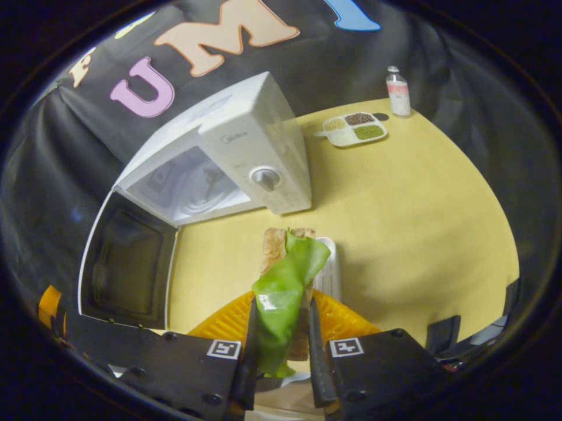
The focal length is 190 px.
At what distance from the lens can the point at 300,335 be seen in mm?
88

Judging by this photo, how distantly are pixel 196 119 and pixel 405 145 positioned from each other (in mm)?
426

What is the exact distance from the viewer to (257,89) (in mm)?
213

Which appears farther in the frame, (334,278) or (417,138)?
(417,138)

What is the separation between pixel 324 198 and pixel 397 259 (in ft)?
0.617

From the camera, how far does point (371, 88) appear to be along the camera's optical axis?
17.21 inches

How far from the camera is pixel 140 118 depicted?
50.0 centimetres

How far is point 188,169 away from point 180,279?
371mm

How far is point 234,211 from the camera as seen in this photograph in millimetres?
429

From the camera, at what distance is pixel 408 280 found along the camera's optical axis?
21.1cm

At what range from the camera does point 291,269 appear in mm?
106

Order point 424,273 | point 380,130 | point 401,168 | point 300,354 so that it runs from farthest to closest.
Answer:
point 380,130
point 401,168
point 424,273
point 300,354

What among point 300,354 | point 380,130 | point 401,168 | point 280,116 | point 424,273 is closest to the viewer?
point 300,354

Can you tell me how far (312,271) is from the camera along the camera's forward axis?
4.45 inches

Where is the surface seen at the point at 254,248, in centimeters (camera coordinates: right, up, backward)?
(-5.1, -8.4, -36.3)

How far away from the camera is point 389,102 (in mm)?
439

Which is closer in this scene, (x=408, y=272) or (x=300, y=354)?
(x=300, y=354)

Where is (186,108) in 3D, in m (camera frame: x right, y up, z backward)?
(-0.333, 0.414, -0.511)

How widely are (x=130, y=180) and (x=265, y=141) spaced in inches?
12.30

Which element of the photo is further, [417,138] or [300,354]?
[417,138]

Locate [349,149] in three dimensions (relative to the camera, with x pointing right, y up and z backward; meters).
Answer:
(0.161, 0.162, -0.400)

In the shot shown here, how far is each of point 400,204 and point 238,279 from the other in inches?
13.36

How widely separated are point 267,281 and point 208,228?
398mm
